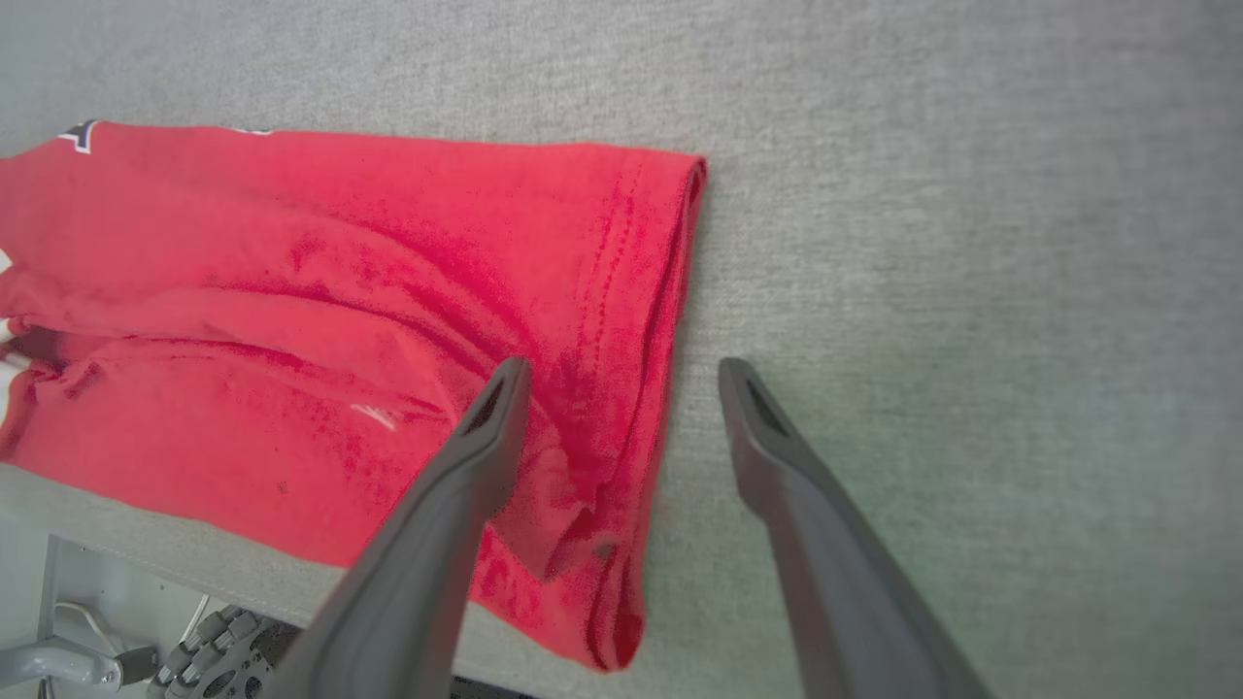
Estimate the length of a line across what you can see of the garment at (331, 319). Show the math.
Actual size ≈ 13.4 cm
Edges: (298, 555), (357, 136)
Apparent size = √((357 - 298)² + (555 - 136)²) = 423 px
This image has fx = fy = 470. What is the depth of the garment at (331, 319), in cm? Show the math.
Distance = focal length × actual size / apparent size = 470 × 13.4 / 423 = 14.9 cm
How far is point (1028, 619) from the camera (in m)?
0.095
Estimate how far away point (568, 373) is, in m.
0.119
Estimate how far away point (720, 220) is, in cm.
11.4
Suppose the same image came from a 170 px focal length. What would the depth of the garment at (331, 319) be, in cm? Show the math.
Distance = focal length × actual size / apparent size = 170 × 13.4 / 423 = 5.4 cm
